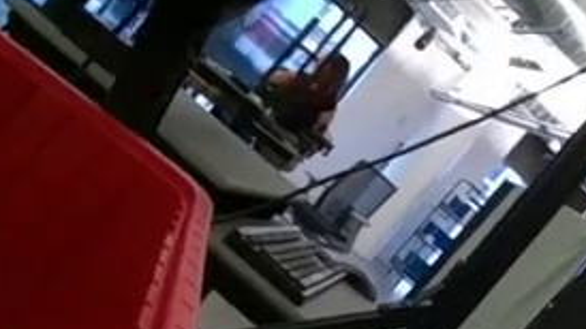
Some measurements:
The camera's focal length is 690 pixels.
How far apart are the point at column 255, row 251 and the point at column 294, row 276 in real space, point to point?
Around 8 cm, point to point.

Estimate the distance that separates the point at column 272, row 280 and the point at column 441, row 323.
They're about 48 cm apart.

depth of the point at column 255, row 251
Roughly 122 cm from the viewpoint.

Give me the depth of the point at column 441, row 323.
The depth is 78 cm.

